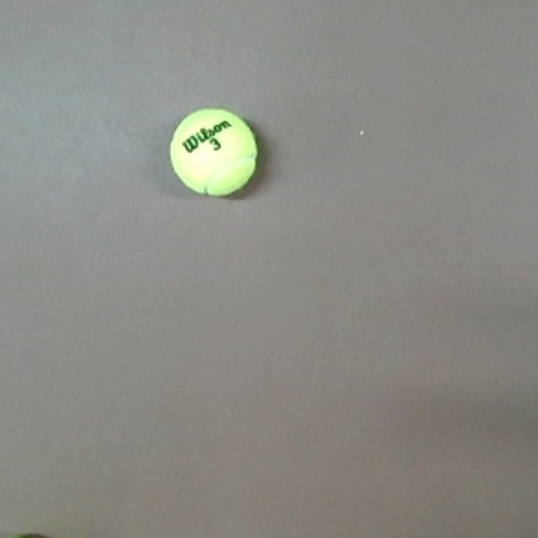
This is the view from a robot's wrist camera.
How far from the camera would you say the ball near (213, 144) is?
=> 21.6 in
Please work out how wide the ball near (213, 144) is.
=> 2.6 in
